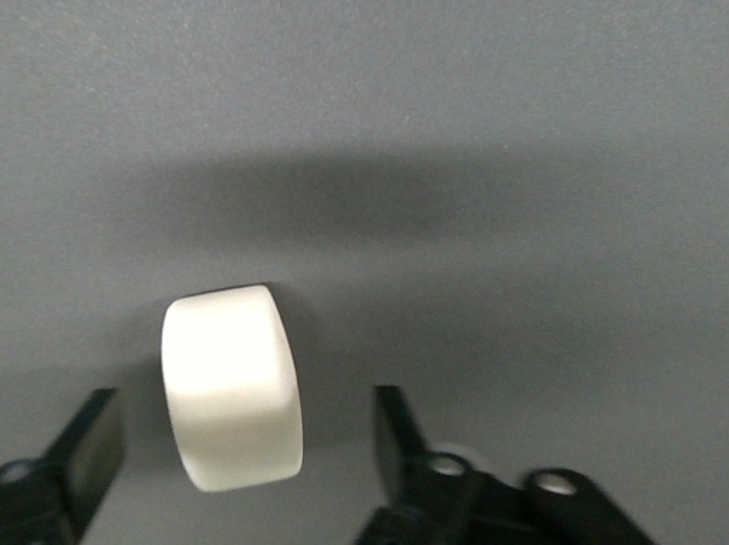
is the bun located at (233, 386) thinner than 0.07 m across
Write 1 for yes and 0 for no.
1

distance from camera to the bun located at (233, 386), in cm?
Estimated at 14.5 cm.

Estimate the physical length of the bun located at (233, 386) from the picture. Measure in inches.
That's around 2.2 in.

